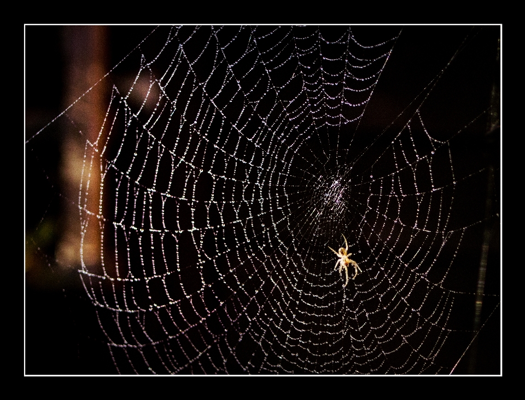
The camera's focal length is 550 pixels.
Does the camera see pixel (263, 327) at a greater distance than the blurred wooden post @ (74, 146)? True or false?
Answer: true
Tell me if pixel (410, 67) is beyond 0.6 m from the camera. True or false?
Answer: true
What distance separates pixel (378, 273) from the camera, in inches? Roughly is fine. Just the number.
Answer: 54
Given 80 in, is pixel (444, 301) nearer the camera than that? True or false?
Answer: true
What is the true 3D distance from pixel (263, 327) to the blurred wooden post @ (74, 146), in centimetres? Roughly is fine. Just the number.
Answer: 65
